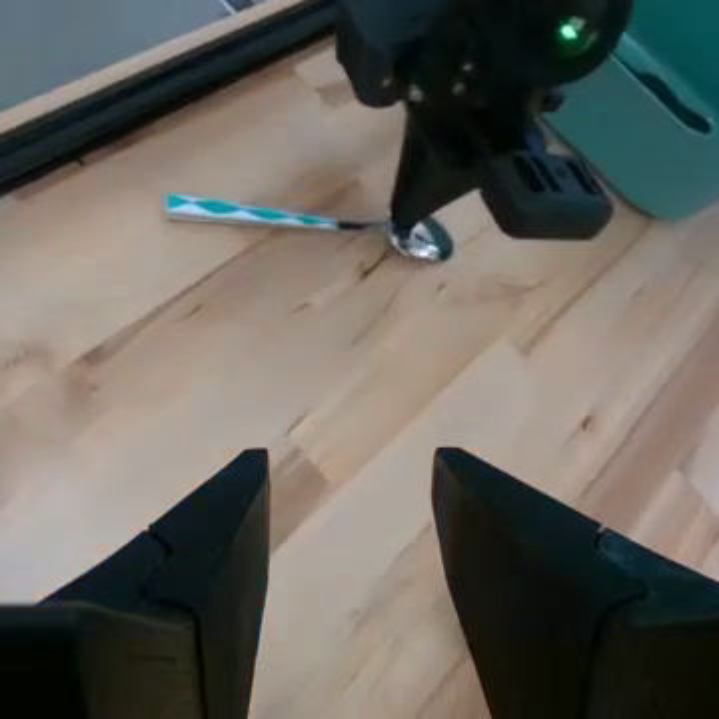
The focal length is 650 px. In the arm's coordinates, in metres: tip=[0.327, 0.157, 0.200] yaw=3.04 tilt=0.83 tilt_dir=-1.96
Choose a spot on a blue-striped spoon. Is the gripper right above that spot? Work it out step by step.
Blue-striped spoon: at (284, 214)
Where the gripper would land: (182, 595)
Offset right in the image ≈ 0.044 m
Offset up in the image ≈ 0.212 m
Image right, in the arm's axes = (cos(yaw), sin(yaw)) = (cos(3.04), sin(3.04)) = (-0.995, 0.101)
Image up, in the arm's axes = (-sin(yaw), cos(yaw)) = (-0.101, -0.995)
Move = offset right × image right + offset up × image up = 0.044 × (-0.995, 0.101) + 0.212 × (-0.101, -0.995) = (-0.065, -0.206) m
Target = tip + move = (0.327, 0.157) + (-0.065, -0.206) = (0.262, -0.049) m
Distance to move = √((-0.065)² + (-0.206)²) = 0.216 m
Lined up (within 0.02 m)? 0.216 ≥ 0.02, so no
